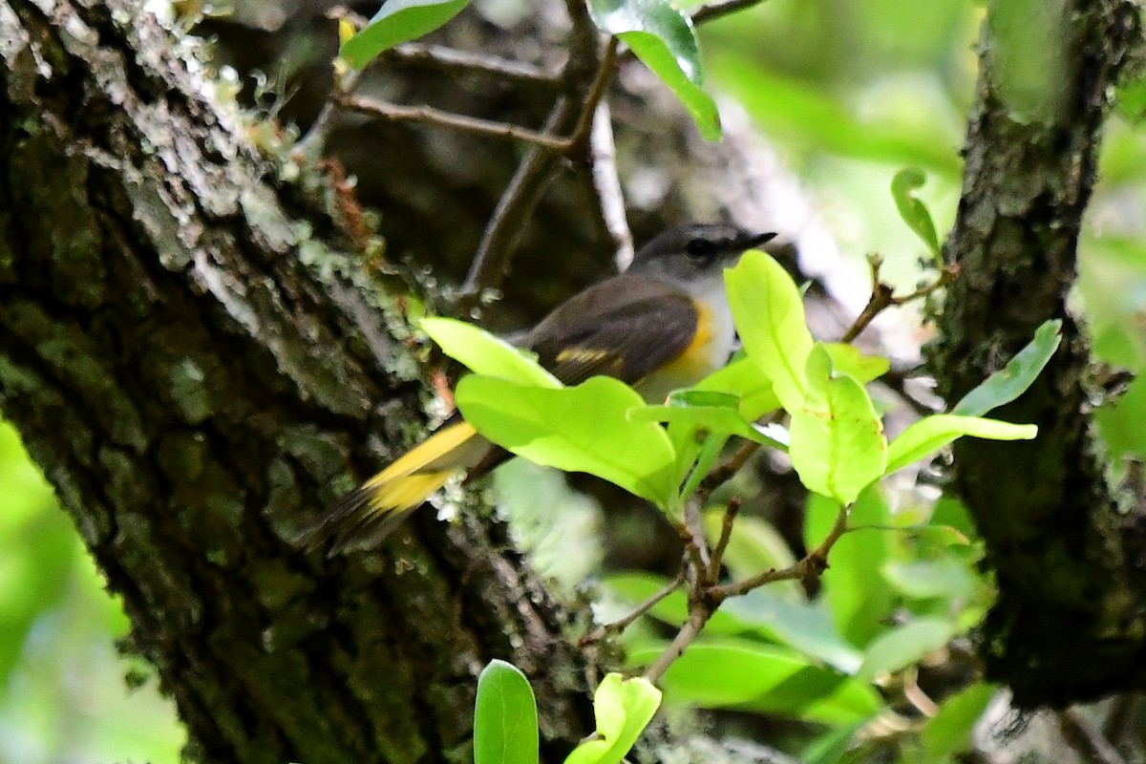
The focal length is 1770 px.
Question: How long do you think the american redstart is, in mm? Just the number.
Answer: 127

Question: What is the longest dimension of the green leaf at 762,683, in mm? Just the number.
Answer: 51

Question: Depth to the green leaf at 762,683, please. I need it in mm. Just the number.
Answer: 350

